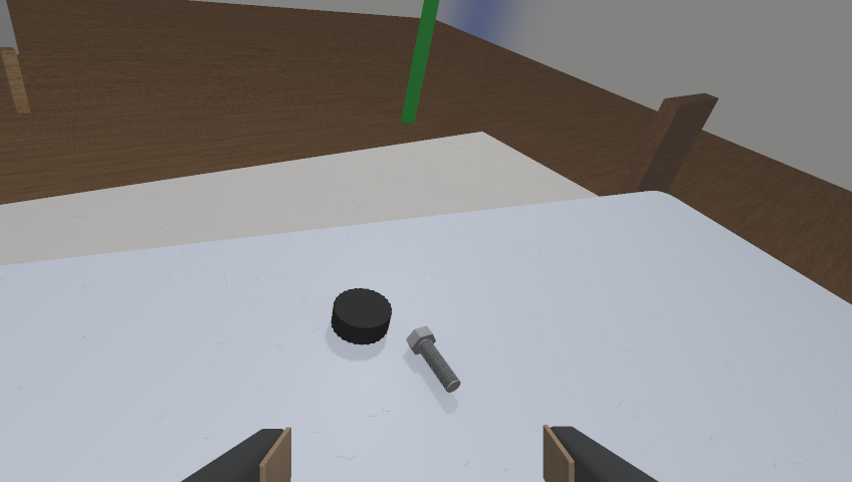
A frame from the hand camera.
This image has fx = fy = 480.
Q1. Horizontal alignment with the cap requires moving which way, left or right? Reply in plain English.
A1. The cap? left.

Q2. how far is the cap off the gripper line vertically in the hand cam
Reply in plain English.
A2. Roughly 24 millimetres up.

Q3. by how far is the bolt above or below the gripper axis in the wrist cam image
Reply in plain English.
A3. That's 6 millimetres up, gripper frame.

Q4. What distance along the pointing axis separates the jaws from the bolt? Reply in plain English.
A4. About 91 millimetres.

